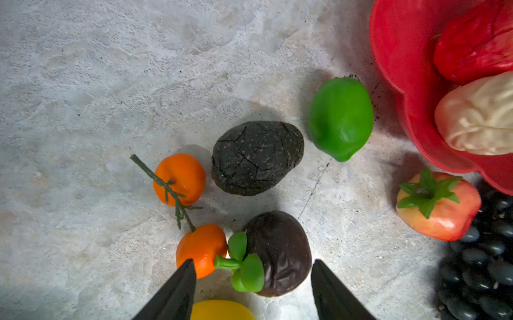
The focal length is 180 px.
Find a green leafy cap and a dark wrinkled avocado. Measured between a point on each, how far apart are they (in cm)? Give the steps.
Green leafy cap: pixel (428, 191), depth: about 15.9 cm
Dark wrinkled avocado: pixel (259, 149), depth: about 12.3 cm
Offset across the image: about 15.4 cm
Depth offset = 15.9 - 12.3 = 3.6 cm
Total distance = sqrt(offset across the image^2 + depth offset^2) = sqrt(15.4^2 + 3.6^2) = 15.8 cm
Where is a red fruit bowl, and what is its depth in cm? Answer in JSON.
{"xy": [407, 22], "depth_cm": 19.2}
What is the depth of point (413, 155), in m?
0.197
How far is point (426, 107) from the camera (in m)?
0.195
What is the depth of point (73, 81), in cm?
16.1
